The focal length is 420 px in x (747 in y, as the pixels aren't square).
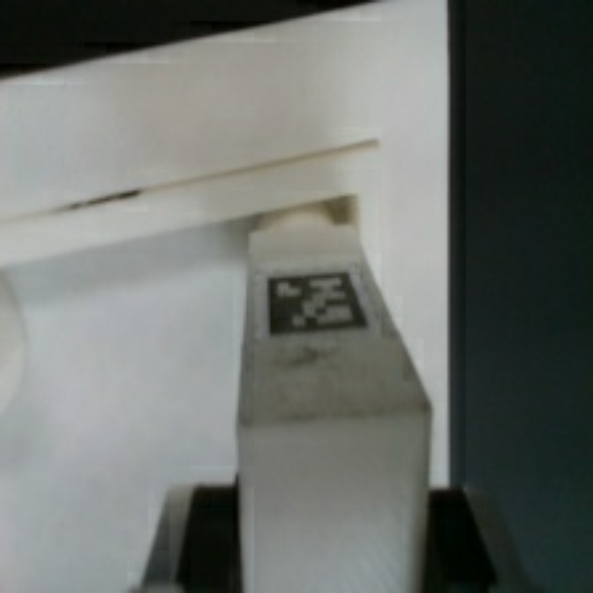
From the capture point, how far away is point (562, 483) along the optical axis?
18.3 cm

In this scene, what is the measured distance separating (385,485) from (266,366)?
2.1cm

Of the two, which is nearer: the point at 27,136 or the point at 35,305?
the point at 27,136

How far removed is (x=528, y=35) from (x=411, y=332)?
0.07 meters

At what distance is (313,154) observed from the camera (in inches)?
4.77

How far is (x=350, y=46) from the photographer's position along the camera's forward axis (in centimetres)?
11.6

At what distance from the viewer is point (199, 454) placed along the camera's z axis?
0.17 meters

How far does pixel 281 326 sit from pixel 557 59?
128mm

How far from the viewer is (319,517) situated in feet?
0.21

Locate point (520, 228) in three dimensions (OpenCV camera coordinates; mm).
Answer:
(83, -13, 159)

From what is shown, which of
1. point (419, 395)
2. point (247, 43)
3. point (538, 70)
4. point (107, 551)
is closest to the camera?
point (419, 395)

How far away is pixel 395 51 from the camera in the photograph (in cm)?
11.8

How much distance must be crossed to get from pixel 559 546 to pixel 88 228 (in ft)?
0.67

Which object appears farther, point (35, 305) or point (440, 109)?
point (35, 305)

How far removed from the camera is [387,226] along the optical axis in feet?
0.42

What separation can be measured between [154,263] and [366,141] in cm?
7.9

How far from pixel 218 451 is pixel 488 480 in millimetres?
114

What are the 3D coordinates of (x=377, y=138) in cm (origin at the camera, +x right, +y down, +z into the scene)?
(2.2, -2.5, 12.2)

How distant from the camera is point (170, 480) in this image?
0.17m

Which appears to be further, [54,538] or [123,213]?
[54,538]

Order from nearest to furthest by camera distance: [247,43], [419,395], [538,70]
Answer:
[419,395]
[247,43]
[538,70]

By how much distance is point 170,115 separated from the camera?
0.380ft

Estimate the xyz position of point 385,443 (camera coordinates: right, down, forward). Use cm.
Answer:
(1.2, 1.3, 6.1)
